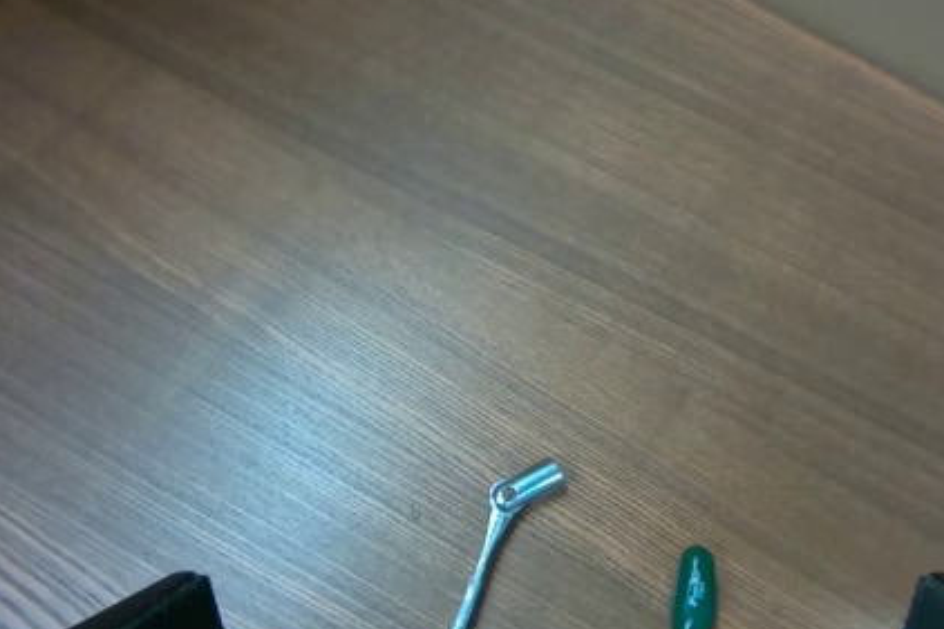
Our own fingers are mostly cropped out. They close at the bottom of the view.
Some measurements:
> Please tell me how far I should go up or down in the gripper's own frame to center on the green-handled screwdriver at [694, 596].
down by 17.4 cm
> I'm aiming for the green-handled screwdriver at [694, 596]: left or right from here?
right
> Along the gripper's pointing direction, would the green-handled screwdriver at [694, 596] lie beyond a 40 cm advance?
no
